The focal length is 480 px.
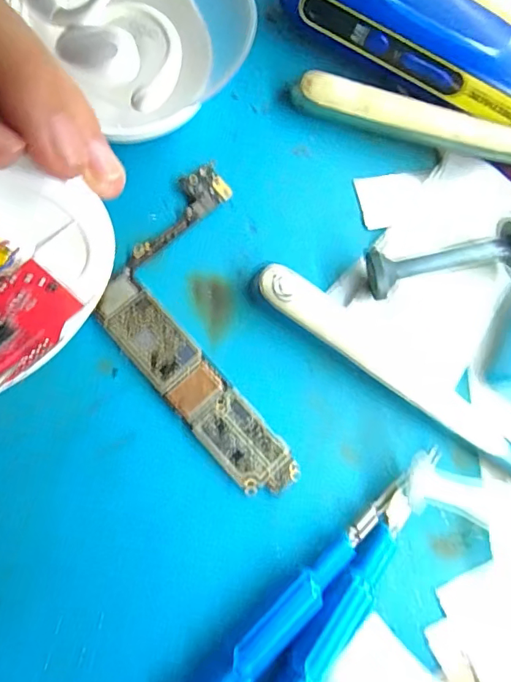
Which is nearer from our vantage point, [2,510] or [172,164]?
[2,510]

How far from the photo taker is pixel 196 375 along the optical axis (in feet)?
0.504

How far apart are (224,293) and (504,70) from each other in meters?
0.121

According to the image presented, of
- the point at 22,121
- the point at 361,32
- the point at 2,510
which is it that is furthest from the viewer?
the point at 361,32

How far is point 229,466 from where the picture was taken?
0.151m

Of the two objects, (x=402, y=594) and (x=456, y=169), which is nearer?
(x=402, y=594)

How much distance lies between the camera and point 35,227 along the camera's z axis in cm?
12.5

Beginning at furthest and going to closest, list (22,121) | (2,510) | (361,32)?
(361,32) → (2,510) → (22,121)

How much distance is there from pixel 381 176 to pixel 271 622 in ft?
0.502

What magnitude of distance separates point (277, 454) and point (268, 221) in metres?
0.081

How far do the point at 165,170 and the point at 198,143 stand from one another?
18mm

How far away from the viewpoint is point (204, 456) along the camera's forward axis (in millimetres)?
151

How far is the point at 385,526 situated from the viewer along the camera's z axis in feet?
0.494

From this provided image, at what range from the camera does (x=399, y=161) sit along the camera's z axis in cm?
18.3

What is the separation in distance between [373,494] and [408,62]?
0.491 ft

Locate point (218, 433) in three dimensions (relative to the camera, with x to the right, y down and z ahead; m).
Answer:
(-0.012, 0.028, 0.152)

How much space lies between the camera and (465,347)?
0.555 feet

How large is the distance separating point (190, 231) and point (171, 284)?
0.067 feet

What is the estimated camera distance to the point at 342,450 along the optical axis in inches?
6.28

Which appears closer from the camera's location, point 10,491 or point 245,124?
point 10,491

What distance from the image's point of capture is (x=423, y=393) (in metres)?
0.158

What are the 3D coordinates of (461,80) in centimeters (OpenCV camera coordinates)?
(7.2, -9.2, 16.4)

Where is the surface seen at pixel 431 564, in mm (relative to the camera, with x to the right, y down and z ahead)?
(55, 69, 158)
